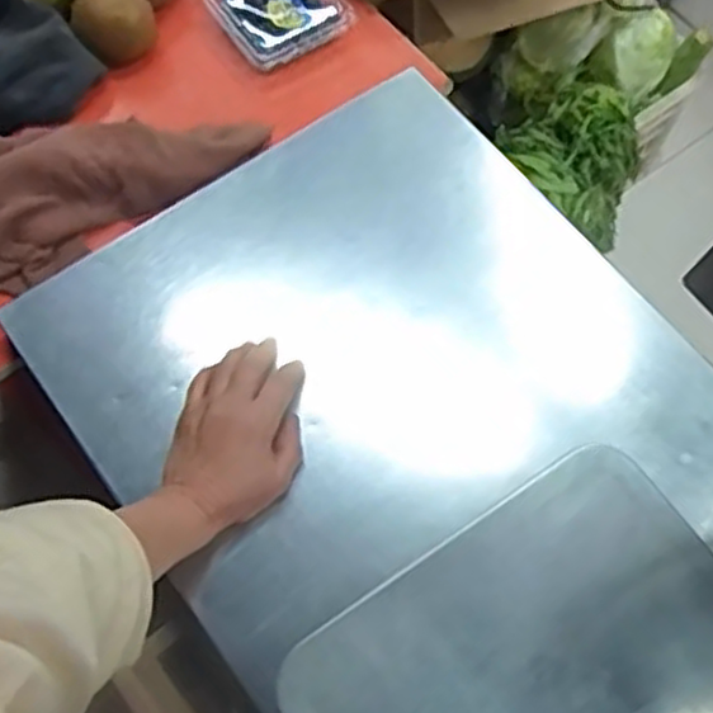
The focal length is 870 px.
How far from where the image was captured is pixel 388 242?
2.596 ft

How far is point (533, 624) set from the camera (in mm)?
566

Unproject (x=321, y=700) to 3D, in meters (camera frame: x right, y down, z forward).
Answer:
(-0.022, 0.218, 0.542)

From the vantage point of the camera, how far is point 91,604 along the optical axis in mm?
488

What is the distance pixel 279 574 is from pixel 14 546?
0.817 feet

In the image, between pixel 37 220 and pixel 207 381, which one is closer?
pixel 207 381

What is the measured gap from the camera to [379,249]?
2.588 ft

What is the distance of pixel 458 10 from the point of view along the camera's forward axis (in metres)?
1.052

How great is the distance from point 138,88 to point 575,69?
573 mm

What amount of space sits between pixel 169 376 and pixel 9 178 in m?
0.255

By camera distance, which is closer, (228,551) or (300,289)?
(228,551)

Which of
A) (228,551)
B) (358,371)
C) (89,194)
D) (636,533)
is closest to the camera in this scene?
(636,533)

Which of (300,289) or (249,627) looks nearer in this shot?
(249,627)

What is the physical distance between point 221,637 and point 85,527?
6.99 inches

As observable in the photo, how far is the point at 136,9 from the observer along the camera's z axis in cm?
90.6

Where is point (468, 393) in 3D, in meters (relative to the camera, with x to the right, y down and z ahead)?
(0.096, 0.032, 0.744)

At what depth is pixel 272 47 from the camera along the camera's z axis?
92.1 cm

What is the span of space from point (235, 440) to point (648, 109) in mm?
800

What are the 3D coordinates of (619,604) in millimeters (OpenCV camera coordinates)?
(176, 165, 573)

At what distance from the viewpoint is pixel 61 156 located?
0.811m

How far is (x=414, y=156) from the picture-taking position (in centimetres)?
80.9

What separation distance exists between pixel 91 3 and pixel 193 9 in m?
0.135

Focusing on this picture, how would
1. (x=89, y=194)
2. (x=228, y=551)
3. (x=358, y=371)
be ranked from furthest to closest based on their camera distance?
(x=89, y=194) > (x=358, y=371) > (x=228, y=551)
